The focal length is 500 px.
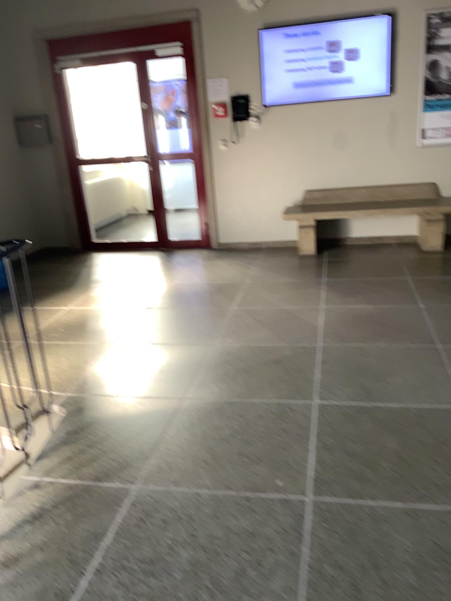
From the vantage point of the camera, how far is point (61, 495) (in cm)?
200

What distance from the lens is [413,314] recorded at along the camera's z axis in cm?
346

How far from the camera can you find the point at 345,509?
1789 millimetres

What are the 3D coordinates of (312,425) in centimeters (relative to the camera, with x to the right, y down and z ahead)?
(40, 59, 231)

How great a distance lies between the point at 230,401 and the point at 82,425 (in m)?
0.75

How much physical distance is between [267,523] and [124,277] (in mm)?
3487

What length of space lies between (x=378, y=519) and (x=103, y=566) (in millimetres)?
947

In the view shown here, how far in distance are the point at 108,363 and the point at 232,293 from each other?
143 cm

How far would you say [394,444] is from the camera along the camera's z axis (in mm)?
2125

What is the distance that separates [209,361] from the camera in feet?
9.98

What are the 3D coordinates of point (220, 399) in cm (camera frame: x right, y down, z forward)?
(-3, 53, 262)

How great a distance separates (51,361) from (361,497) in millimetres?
2141

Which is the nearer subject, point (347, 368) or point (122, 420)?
point (122, 420)

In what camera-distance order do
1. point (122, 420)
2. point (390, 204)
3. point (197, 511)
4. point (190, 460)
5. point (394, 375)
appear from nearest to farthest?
1. point (197, 511)
2. point (190, 460)
3. point (122, 420)
4. point (394, 375)
5. point (390, 204)

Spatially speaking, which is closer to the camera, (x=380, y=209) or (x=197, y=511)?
(x=197, y=511)

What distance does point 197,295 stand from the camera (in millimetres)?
4211

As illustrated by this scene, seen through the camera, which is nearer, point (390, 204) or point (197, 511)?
point (197, 511)

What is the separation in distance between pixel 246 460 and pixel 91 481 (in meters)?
0.65

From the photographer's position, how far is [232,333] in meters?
3.41

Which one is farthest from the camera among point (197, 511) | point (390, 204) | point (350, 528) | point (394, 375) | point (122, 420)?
point (390, 204)

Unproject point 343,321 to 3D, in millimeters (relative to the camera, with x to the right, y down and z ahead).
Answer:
(798, 157, 3416)

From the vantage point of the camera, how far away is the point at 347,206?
4.97m

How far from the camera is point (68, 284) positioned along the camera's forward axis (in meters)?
4.81
